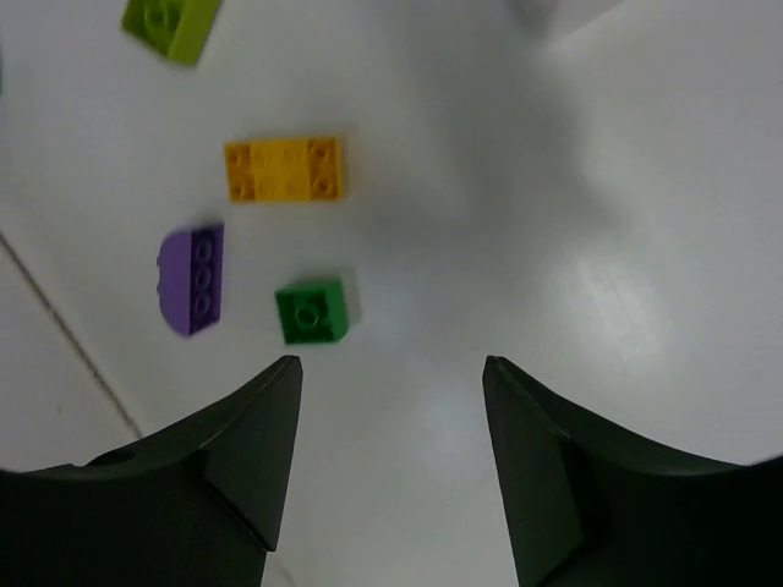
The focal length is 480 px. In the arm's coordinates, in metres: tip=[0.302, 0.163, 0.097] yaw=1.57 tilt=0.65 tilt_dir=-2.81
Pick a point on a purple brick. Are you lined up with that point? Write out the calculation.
Purple brick: pixel (191, 253)
Where the gripper would land if it went straight down: (445, 287)
Offset right in the image ~ -0.133 m
Offset up in the image ~ 0.019 m
Image right, in the arm's axes = (cos(yaw), sin(yaw)) = (cos(1.57), sin(1.57)) = (0.001, 1.000)
Image up, in the arm's axes = (-sin(yaw), cos(yaw)) = (-1.000, 0.001)
Move = offset right * image right + offset up * image up = -0.133 * (0.001, 1.000) + 0.019 * (-1.000, 0.001) = (-0.019, -0.133) m
Goal = tip + move = (0.302, 0.163) + (-0.019, -0.133) = (0.283, 0.030) m
Length of the move = sqrt((-0.019)**2 + (-0.133)**2) = 0.134 m
Lined up (within 0.02 m)? 0.134 >= 0.02, so no
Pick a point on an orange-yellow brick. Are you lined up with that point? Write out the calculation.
Orange-yellow brick: pixel (284, 170)
Where the gripper would land if it went straight down: (445, 287)
Offset right in the image ~ -0.080 m
Offset up in the image ~ 0.061 m
Image right, in the arm's axes = (cos(yaw), sin(yaw)) = (cos(1.57), sin(1.57)) = (0.001, 1.000)
Image up, in the arm's axes = (-sin(yaw), cos(yaw)) = (-1.000, 0.001)
Move = offset right * image right + offset up * image up = -0.080 * (0.001, 1.000) + 0.061 * (-1.000, 0.001) = (-0.061, -0.080) m
Goal = tip + move = (0.302, 0.163) + (-0.061, -0.080) = (0.241, 0.083) m
Length of the move = sqrt((-0.061)**2 + (-0.080)**2) = 0.101 m
Lined up (within 0.02 m)? 0.101 >= 0.02, so no
